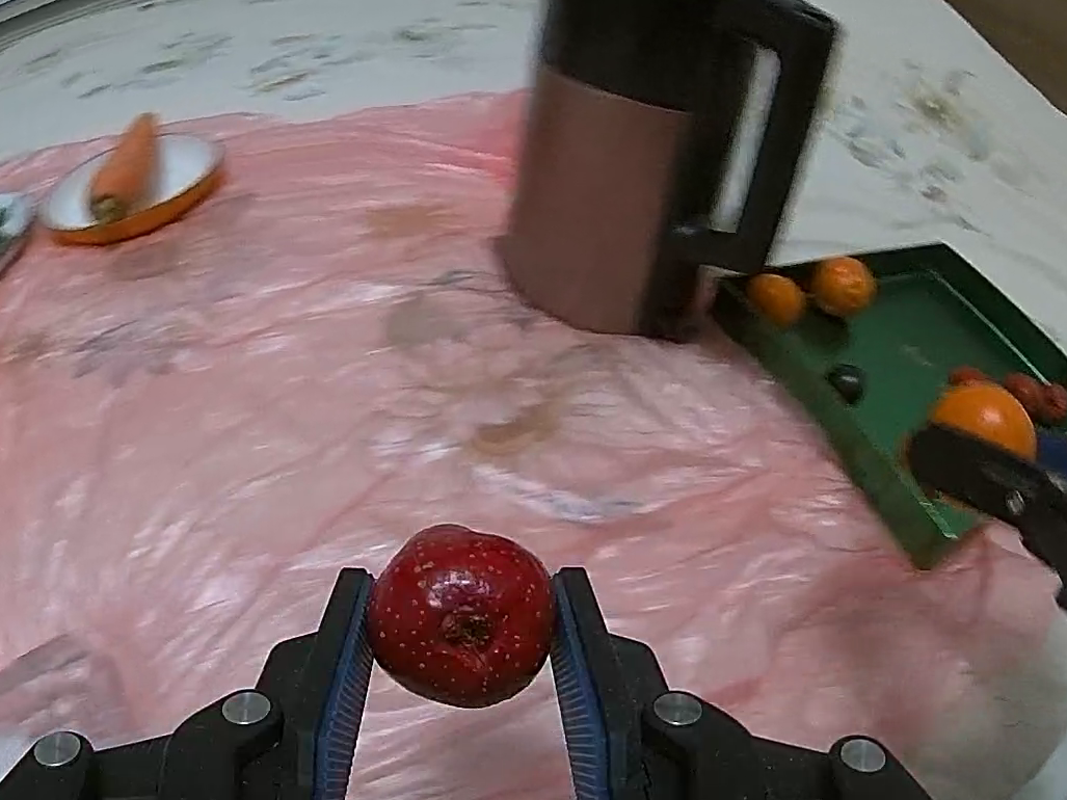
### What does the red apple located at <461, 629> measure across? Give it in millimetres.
30 mm, roughly.

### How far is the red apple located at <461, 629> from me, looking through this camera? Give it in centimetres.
Depth: 9.4 cm.

